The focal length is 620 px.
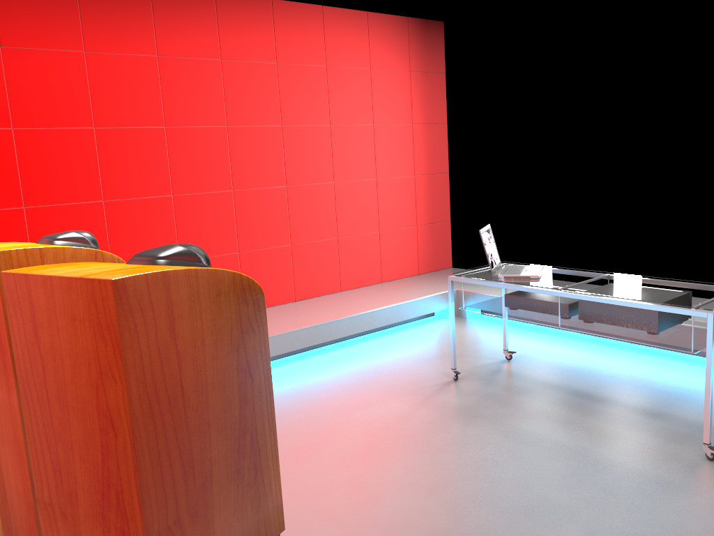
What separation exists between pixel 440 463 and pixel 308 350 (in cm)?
207

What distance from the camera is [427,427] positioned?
10.8ft

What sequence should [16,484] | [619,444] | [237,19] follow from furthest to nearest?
[237,19], [619,444], [16,484]

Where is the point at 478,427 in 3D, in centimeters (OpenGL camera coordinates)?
(64, -84, -324)

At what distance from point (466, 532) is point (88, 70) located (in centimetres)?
371

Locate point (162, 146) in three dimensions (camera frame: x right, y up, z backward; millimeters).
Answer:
(-1429, 887, -4534)

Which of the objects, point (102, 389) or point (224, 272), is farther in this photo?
point (224, 272)

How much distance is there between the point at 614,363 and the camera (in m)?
4.08

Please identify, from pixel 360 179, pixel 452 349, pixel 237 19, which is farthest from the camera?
pixel 360 179

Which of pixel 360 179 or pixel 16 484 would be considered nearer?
pixel 16 484

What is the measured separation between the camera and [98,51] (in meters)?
4.20

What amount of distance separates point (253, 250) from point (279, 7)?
1992 millimetres

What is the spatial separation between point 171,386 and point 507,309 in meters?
3.25

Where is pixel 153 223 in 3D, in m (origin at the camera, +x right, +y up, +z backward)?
(-1.50, 0.33, -4.55)

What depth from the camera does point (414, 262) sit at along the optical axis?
246 inches

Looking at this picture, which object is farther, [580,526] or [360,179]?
[360,179]

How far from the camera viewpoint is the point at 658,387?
3.63 meters

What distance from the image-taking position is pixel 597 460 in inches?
111

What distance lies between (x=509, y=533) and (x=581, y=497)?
1.36 ft

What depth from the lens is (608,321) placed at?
3.22m

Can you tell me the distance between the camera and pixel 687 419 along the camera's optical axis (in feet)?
10.5

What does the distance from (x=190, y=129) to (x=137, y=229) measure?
2.79ft

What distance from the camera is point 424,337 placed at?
4.95 meters
